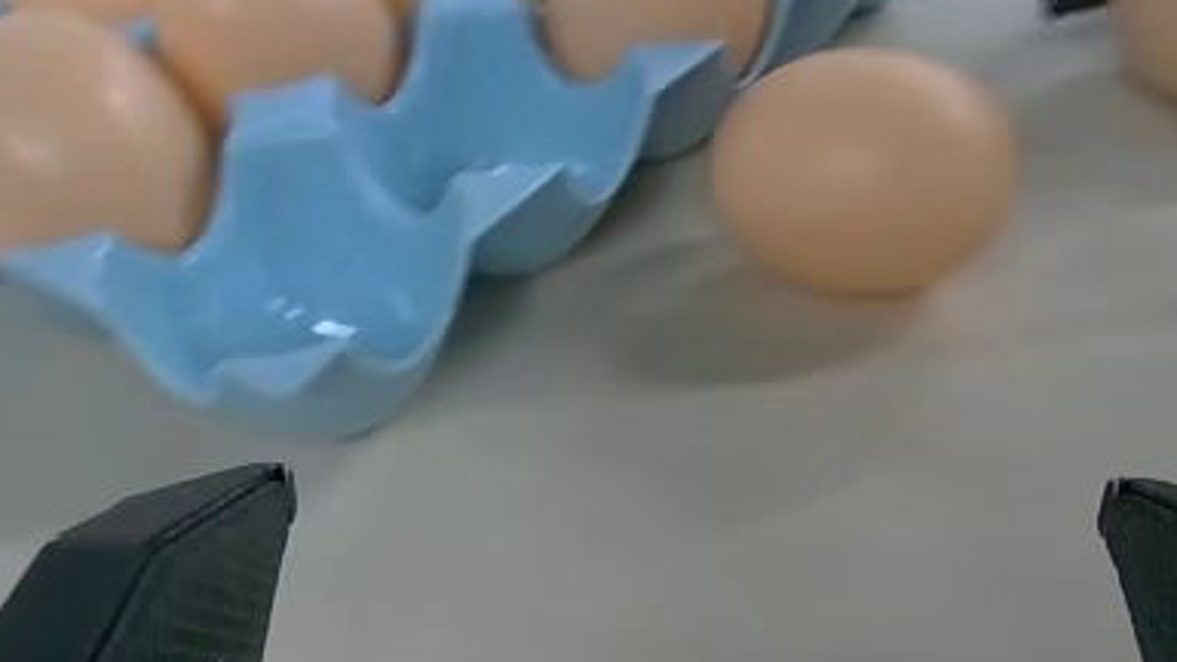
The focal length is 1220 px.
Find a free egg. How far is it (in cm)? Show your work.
Location: (859, 170)
Endpoints: (712, 171), (1016, 171)
Size in the image = 1016 - 712 = 304 px
Actual size ≈ 4.8 cm
Distance from the camera = focal length * actual size / size in the image = 1220 * 4.8 / 304 = 19.3 cm
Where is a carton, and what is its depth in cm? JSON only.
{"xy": [360, 280], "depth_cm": 19.3}
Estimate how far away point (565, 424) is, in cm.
19.8
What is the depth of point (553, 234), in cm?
19.4
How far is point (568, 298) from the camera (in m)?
0.225
